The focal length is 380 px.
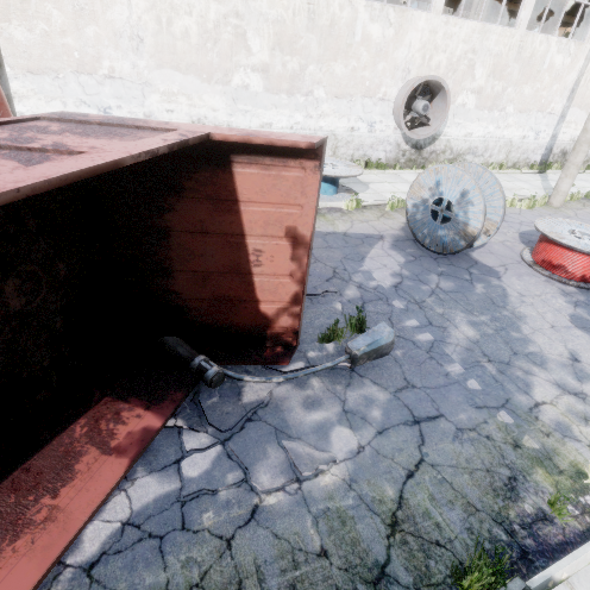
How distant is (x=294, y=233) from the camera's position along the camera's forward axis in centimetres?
466

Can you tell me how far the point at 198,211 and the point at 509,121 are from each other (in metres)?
17.1

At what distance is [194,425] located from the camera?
4.60 m

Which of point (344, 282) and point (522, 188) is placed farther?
point (522, 188)

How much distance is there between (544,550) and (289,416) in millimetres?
2902

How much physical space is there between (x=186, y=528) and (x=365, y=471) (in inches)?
75.6

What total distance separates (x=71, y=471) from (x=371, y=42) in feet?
46.1

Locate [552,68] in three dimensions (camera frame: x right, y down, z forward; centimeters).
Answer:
(1093, -963, 1525)

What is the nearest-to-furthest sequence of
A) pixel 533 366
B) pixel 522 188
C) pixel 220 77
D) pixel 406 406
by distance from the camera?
pixel 406 406
pixel 533 366
pixel 220 77
pixel 522 188

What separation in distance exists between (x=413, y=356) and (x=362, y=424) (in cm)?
166

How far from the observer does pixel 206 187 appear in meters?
4.24

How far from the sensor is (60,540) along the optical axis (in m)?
3.46

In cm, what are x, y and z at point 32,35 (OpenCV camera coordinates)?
(-665, -661, 949)

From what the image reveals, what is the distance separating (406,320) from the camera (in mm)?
6757

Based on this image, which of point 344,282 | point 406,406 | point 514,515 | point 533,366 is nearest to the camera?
point 514,515

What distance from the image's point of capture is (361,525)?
12.8ft

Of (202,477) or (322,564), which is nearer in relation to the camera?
(322,564)

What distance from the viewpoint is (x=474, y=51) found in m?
13.7

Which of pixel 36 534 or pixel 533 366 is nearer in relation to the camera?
pixel 36 534

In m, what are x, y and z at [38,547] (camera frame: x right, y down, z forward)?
(-2.15, 2.11, 3.40)

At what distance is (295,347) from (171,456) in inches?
85.6

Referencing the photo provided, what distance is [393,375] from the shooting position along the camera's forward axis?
5617 millimetres

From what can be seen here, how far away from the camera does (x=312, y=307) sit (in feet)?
22.2
